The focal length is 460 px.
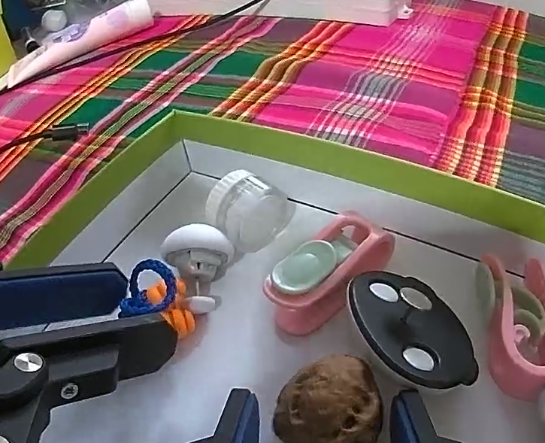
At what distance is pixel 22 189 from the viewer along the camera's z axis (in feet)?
0.804

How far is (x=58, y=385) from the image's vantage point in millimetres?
97

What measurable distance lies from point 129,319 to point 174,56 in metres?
0.271

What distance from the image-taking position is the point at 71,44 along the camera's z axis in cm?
37.3

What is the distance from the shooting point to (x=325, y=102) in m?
0.252

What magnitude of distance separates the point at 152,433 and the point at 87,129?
0.202 metres

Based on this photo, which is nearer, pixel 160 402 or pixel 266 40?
pixel 160 402

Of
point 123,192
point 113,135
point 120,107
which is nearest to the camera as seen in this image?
point 123,192

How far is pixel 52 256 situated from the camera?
162 mm

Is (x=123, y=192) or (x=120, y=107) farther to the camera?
(x=120, y=107)

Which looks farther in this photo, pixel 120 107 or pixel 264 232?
pixel 120 107

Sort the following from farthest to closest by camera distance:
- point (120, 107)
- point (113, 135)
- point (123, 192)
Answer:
point (120, 107), point (113, 135), point (123, 192)

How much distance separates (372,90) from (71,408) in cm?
22.2

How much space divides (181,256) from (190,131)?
0.068m

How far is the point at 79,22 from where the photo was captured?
49.2cm

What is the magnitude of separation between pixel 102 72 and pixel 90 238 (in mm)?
218

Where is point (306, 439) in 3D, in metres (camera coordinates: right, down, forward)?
(0.008, 0.053, 0.104)

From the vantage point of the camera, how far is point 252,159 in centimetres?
19.1

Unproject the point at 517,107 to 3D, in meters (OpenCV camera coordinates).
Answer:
(0.140, -0.071, 0.238)

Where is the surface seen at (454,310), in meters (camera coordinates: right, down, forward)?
(0.061, 0.029, 0.146)

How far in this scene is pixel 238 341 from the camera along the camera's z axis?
152 mm

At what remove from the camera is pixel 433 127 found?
0.744ft
